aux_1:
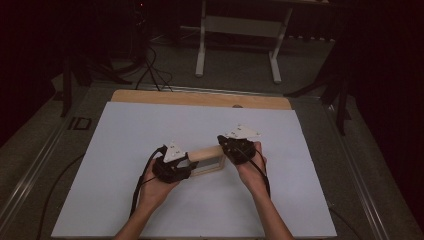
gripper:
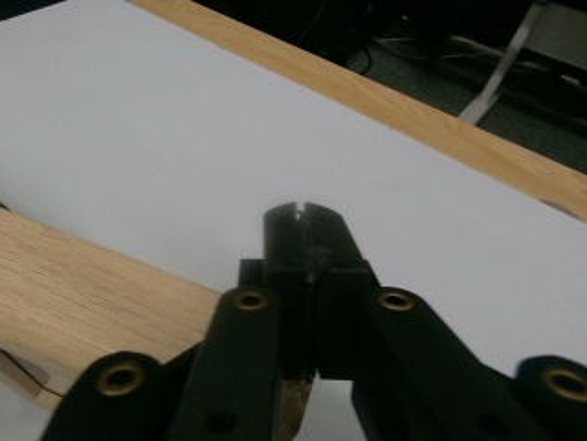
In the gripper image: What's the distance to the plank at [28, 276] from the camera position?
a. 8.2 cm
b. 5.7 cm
a
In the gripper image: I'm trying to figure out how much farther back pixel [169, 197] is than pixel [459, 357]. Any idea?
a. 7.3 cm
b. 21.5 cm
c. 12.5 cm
b
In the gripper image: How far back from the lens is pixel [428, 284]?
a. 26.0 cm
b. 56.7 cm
a
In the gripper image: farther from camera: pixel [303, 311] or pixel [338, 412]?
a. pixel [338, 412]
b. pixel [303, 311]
a
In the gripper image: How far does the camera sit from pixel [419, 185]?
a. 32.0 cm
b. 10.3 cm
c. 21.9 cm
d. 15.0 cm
a
